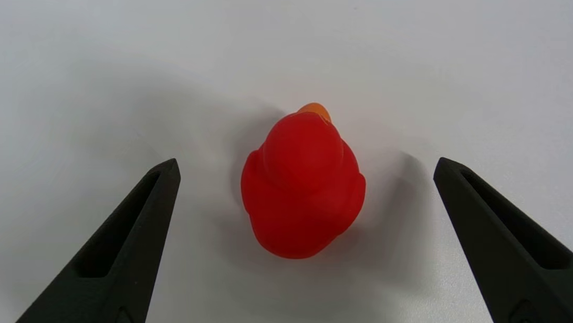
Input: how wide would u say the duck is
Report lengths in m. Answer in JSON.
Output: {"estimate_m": 0.044}
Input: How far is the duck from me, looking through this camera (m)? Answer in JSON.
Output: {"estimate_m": 0.111}
